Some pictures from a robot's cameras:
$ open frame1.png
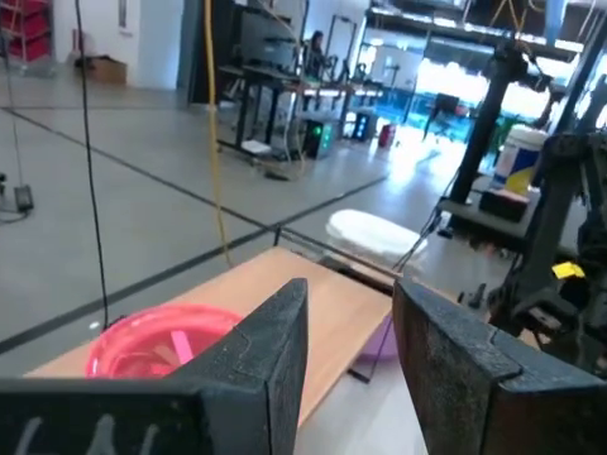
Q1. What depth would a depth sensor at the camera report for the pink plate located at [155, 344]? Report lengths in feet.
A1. 1.2 ft

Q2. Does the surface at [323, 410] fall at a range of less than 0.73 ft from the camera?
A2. no

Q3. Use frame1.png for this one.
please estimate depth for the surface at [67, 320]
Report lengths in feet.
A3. 5.8 ft

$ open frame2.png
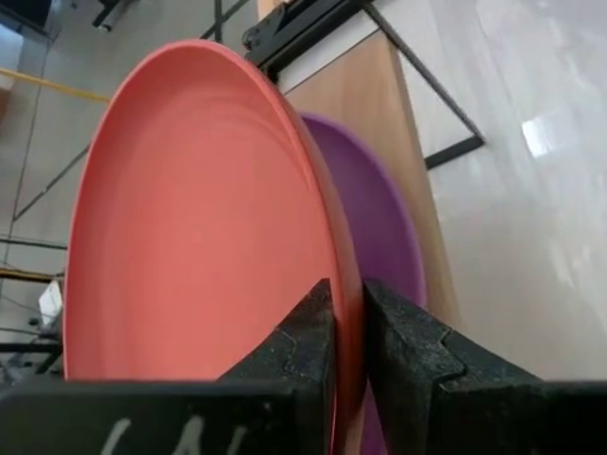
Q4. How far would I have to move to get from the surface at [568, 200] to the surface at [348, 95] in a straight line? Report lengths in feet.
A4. 0.5 ft

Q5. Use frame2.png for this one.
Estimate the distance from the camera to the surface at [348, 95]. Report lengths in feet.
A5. 0.7 ft

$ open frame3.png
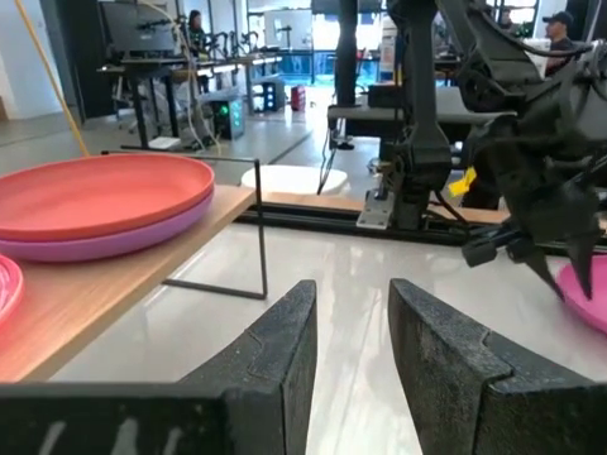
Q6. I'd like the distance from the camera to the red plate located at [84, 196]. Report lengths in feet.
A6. 1.4 ft

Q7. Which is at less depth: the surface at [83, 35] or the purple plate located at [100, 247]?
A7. the purple plate located at [100, 247]

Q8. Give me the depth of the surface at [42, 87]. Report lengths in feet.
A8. 19.3 ft

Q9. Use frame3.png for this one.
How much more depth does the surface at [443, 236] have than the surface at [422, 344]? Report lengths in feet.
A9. 1.9 ft

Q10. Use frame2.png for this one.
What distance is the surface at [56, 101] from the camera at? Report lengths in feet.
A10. 14.0 ft

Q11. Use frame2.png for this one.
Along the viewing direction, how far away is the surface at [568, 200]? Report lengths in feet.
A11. 0.8 ft

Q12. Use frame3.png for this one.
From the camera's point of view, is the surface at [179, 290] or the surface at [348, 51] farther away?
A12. the surface at [348, 51]

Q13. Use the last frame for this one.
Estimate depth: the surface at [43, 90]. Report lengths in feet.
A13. 19.4 ft

